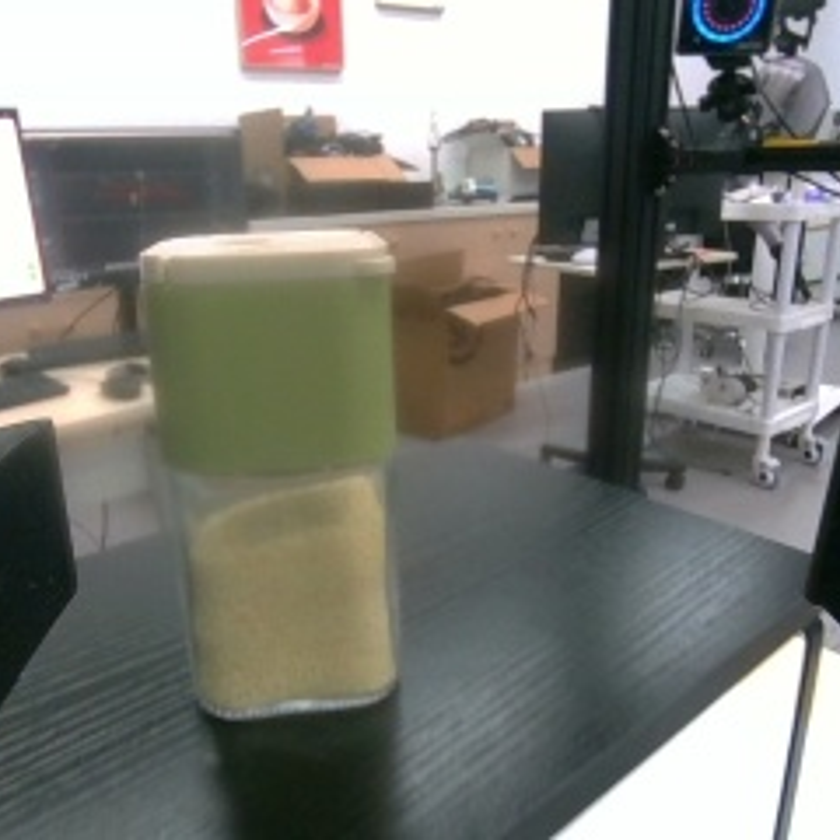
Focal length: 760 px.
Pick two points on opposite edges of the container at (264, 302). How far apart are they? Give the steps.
Actual size ≈ 5.6 cm
Edge pixels: (165, 482), (388, 465)
Size in the image = √((388 − 165)² + (482 − 465)²) = 224 px
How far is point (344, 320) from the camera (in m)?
0.176
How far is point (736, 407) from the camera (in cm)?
253.5
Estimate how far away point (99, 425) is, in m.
1.254
